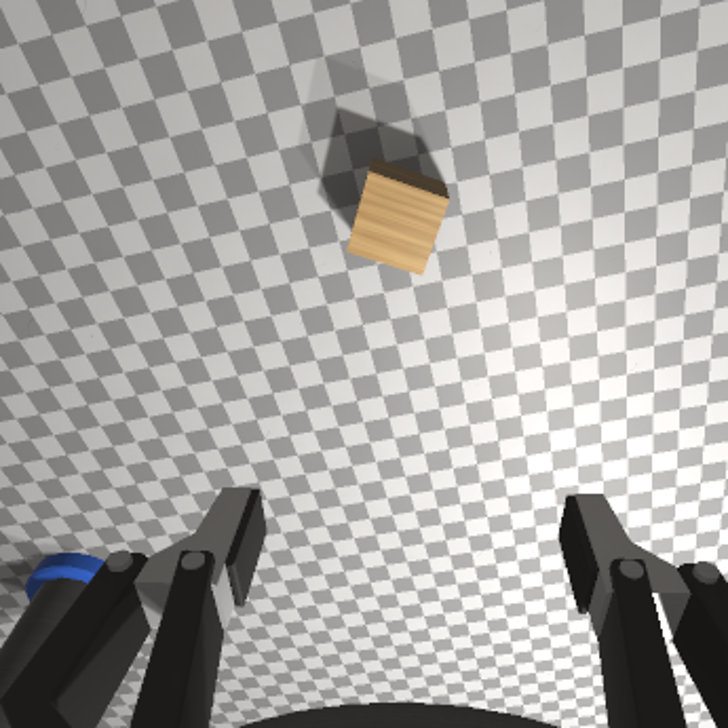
depth of the block at pixel column 397, row 216
About 13.7 inches from the camera.
Depth to the surface at column 100, row 252, please.
16.5 inches from the camera.
From this vantage point, how far off is the surface at column 568, row 89?
The surface at column 568, row 89 sits about 13.8 inches away.
In terms of distance to the camera, which is greater: the surface at column 619, row 501 or the surface at column 245, row 72?
the surface at column 619, row 501
